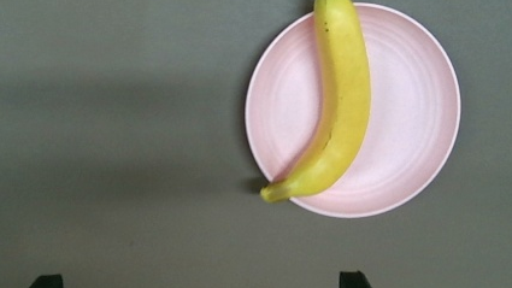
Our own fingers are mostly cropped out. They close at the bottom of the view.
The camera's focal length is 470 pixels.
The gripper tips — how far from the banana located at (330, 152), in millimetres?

263

